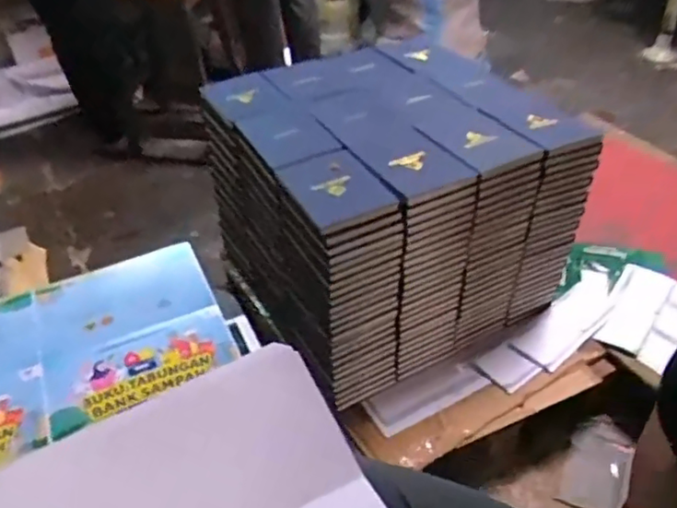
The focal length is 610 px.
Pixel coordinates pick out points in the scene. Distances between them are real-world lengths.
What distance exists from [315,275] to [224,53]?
1559mm

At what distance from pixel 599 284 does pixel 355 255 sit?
30.60 inches

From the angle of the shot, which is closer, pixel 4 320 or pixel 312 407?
pixel 312 407

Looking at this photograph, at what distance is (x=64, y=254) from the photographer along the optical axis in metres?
2.032

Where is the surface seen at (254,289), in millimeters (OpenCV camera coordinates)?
(-214, 92, 1555)

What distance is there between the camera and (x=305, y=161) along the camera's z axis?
1.186 m

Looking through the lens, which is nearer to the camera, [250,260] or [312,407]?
[312,407]

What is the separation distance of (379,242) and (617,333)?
0.693 metres

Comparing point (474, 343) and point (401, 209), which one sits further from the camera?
point (474, 343)

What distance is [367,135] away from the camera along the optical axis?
3.746ft

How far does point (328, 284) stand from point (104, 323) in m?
0.552

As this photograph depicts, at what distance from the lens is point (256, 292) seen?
1.550 m

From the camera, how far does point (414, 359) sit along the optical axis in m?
1.311

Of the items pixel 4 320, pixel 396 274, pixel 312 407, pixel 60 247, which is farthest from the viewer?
pixel 60 247

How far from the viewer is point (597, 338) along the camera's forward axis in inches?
54.07

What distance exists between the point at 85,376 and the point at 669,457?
43.0 cm

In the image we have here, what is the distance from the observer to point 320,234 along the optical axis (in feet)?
3.331

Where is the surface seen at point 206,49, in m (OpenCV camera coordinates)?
(-0.503, -0.780, 2.348)

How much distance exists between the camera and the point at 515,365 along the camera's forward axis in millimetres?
1316

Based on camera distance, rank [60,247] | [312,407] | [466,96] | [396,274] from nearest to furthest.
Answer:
[312,407], [396,274], [466,96], [60,247]

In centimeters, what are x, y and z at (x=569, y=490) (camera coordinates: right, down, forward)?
(48.4, 49.5, 126.0)

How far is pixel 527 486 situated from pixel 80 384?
1056mm

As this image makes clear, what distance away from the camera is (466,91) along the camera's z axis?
1.262 meters
